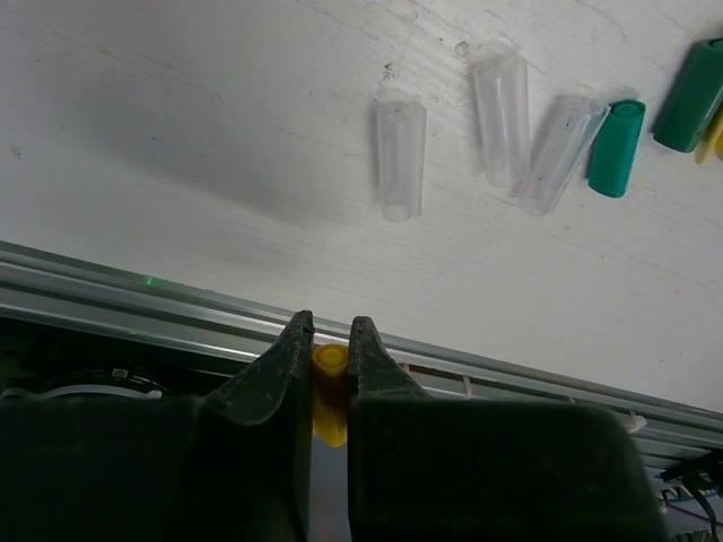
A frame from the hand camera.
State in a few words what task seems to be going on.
Picking up or sorting small plastic caps
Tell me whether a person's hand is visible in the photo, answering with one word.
No
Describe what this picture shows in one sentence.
A dark two-fingered gripper holds a small yellow cap-like piece near the edge of a scuffed white surface, where clear, green and yellow plastic pieces lie.
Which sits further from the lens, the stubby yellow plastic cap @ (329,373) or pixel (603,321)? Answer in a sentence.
It would be pixel (603,321).
